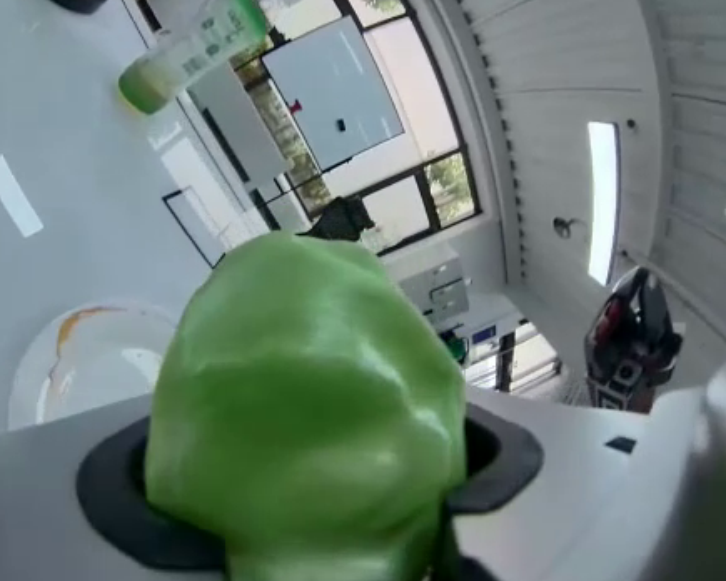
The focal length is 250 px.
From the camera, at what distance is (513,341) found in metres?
5.01

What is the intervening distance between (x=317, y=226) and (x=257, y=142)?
1483 millimetres

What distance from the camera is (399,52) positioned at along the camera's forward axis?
84.15 inches

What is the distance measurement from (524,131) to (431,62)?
1.28 meters

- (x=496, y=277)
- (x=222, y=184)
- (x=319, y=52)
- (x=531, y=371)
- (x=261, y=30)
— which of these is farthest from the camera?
(x=531, y=371)

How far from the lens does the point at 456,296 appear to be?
3.15m

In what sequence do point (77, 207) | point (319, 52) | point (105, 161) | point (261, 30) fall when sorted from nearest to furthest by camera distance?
point (77, 207)
point (105, 161)
point (261, 30)
point (319, 52)

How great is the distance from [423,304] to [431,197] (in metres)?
1.38

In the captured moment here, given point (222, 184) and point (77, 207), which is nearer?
point (77, 207)

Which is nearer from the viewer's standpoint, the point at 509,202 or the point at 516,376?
the point at 509,202

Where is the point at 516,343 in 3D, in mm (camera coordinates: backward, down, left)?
(-5043, 1117, -3194)

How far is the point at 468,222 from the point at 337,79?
2404 mm

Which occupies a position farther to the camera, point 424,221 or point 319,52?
point 424,221

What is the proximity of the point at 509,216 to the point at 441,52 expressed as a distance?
6.919 feet

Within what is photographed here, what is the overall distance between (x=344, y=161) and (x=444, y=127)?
1517 millimetres

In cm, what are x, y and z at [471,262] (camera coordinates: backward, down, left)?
(-354.2, -36.6, -154.3)

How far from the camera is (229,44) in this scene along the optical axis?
150 mm

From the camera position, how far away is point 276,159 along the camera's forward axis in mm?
534

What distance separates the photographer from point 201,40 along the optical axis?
0.14 meters

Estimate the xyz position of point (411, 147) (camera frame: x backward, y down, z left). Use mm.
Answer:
(-2823, -1714, -647)

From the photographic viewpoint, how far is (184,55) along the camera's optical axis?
0.463 feet

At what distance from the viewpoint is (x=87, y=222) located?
0.10 metres

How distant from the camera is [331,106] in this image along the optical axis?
184.8 centimetres
